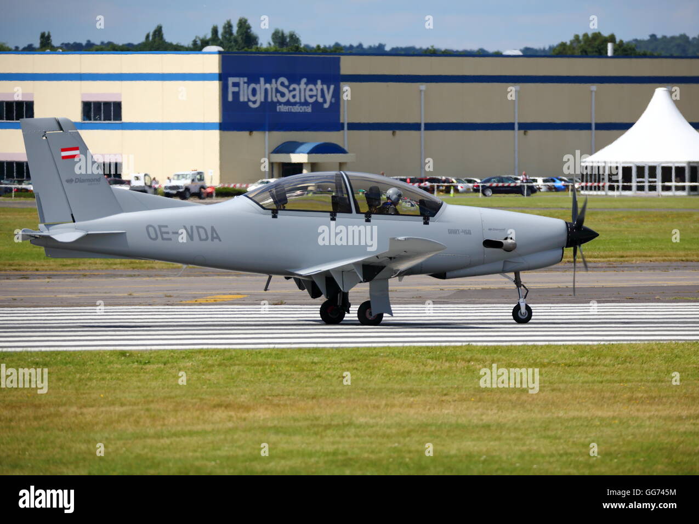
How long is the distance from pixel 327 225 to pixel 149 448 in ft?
28.2

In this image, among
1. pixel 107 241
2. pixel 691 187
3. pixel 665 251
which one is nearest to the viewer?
pixel 107 241

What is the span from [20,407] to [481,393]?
5145 millimetres

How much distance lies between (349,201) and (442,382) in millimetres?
5654

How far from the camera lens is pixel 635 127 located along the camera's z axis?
77.0m

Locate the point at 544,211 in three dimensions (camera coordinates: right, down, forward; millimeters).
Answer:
(10328, -2662, 50490)

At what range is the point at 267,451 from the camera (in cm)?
837

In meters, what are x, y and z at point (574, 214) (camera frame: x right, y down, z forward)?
(4.29, -0.90, 18.12)

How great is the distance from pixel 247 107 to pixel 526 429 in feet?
238

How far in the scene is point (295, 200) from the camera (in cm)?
1664

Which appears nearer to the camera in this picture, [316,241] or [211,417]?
[211,417]

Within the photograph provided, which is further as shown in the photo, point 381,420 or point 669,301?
point 669,301

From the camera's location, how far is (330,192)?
16.6m

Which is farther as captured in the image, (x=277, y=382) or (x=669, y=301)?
(x=669, y=301)

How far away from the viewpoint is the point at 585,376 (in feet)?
39.9

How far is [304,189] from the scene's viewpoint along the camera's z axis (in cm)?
1661

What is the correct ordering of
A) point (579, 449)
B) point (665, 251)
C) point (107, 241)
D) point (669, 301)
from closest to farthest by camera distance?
point (579, 449), point (107, 241), point (669, 301), point (665, 251)

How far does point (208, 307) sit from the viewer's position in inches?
801

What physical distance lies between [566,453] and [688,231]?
118 feet

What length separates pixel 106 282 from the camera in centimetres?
2597

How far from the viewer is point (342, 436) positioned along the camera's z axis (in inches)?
353

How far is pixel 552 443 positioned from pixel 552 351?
17.6 feet

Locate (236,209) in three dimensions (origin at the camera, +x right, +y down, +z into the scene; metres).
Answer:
(-1.97, -0.92, 16.61)
